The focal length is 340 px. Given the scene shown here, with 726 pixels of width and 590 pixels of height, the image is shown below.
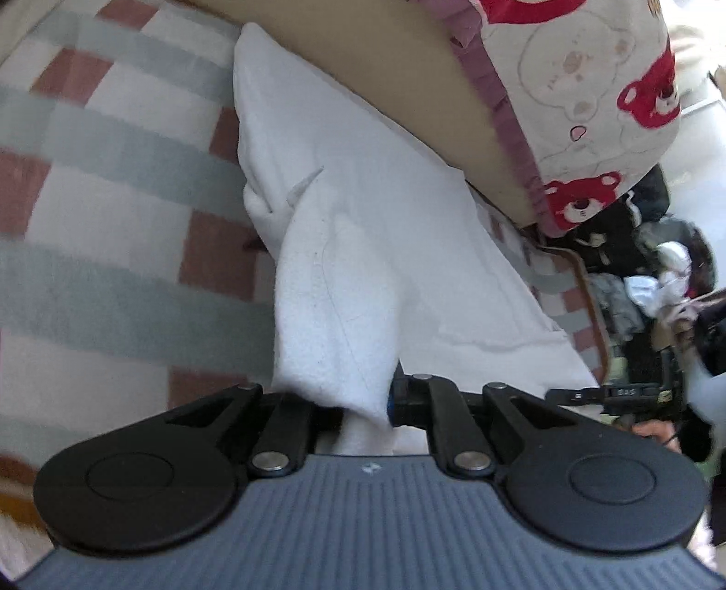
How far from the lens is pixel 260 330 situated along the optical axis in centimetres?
24.0

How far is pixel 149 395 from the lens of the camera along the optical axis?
0.175m

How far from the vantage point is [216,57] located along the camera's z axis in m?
0.242

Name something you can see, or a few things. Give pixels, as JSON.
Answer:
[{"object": "mauve frill", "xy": [505, 117]}, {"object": "white fleece garment", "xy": [365, 254]}]

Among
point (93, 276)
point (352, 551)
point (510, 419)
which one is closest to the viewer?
point (352, 551)

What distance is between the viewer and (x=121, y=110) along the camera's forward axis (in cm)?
18.1

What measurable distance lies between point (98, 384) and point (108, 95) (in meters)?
0.207

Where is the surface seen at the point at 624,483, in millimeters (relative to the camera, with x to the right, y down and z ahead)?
(51, 37, 44)

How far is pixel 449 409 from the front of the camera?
87mm

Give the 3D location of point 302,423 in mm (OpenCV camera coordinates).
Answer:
(-15, 31, 79)

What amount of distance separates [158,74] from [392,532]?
321mm

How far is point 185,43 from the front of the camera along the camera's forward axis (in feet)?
0.720

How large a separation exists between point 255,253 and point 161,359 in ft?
0.345

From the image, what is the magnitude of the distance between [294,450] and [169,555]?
36mm

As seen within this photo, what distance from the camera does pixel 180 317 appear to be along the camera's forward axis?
0.658ft

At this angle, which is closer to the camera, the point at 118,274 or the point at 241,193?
the point at 118,274

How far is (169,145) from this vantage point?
0.209 meters

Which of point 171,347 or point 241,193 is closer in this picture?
point 171,347
